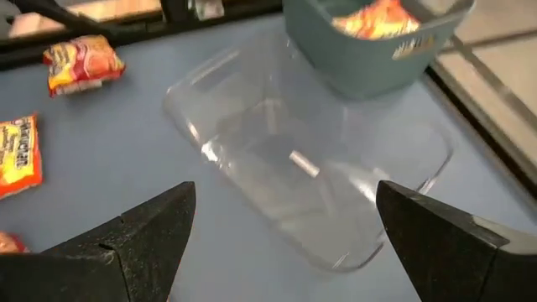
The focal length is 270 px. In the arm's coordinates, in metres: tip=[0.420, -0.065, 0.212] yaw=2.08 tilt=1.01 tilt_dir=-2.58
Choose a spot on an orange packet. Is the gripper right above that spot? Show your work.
Orange packet: at (382, 19)
Where the gripper would land: (295, 292)
Offset right in the image ~ 0.140 m
Offset up in the image ~ 0.317 m
Image right, in the arm's axes = (cos(yaw), sin(yaw)) = (cos(2.08), sin(2.08)) = (-0.487, 0.873)
Image up, in the arm's axes = (-sin(yaw), cos(yaw)) = (-0.873, -0.487)
Move = offset right * image right + offset up * image up = 0.140 * (-0.487, 0.873) + 0.317 * (-0.873, -0.487) = (-0.345, -0.032) m
Target = tip + move = (0.420, -0.065) + (-0.345, -0.032) = (0.075, -0.097) m
Length of the move = sqrt((-0.345)**2 + (-0.032)**2) = 0.346 m
Lined up (within 0.02 m)? 0.346 >= 0.02, so no
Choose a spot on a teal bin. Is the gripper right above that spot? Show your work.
Teal bin: at (378, 46)
Where the gripper would land: (295, 292)
Offset right in the image ~ 0.110 m
Offset up in the image ~ 0.230 m
Image right, in the arm's axes = (cos(yaw), sin(yaw)) = (cos(2.08), sin(2.08)) = (-0.487, 0.873)
Image up, in the arm's axes = (-sin(yaw), cos(yaw)) = (-0.873, -0.487)
Move = offset right * image right + offset up * image up = 0.110 * (-0.487, 0.873) + 0.230 * (-0.873, -0.487) = (-0.254, -0.016) m
Target = tip + move = (0.420, -0.065) + (-0.254, -0.016) = (0.166, -0.081) m
Length of the move = sqrt((-0.254)**2 + (-0.016)**2) = 0.255 m
Lined up (within 0.02 m)? 0.255 >= 0.02, so no
